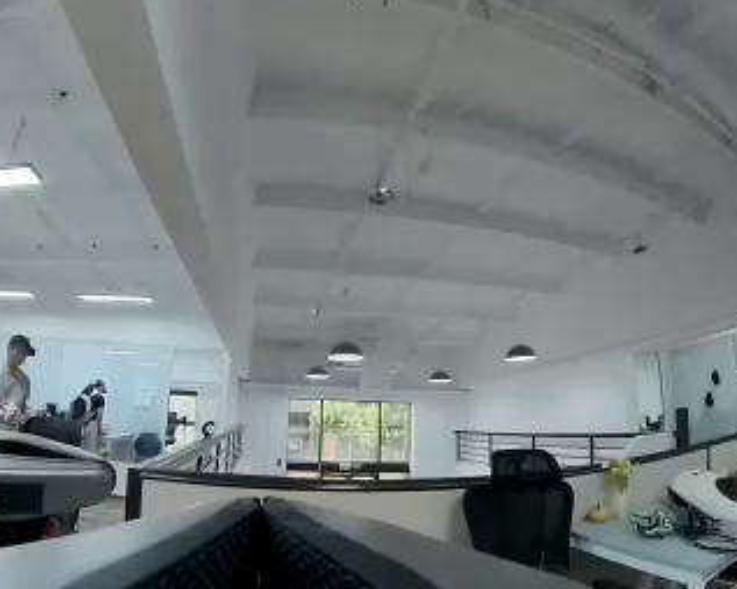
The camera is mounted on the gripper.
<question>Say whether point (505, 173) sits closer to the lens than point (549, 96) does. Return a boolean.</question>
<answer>false</answer>
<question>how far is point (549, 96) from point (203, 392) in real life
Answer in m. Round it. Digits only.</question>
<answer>5.8</answer>
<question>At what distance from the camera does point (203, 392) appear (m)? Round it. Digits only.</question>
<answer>5.1</answer>
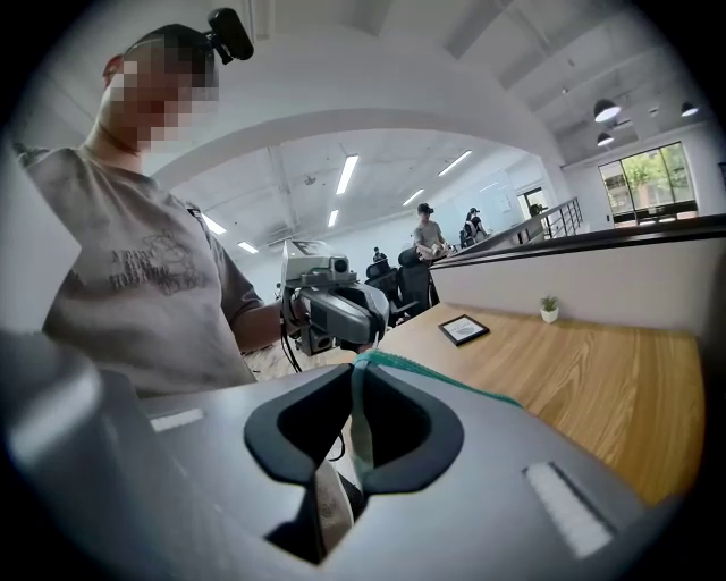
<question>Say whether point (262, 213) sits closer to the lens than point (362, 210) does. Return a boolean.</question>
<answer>true</answer>
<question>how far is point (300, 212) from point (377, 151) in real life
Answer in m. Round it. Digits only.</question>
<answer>2.7</answer>
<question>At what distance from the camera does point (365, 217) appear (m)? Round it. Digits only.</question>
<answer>5.9</answer>
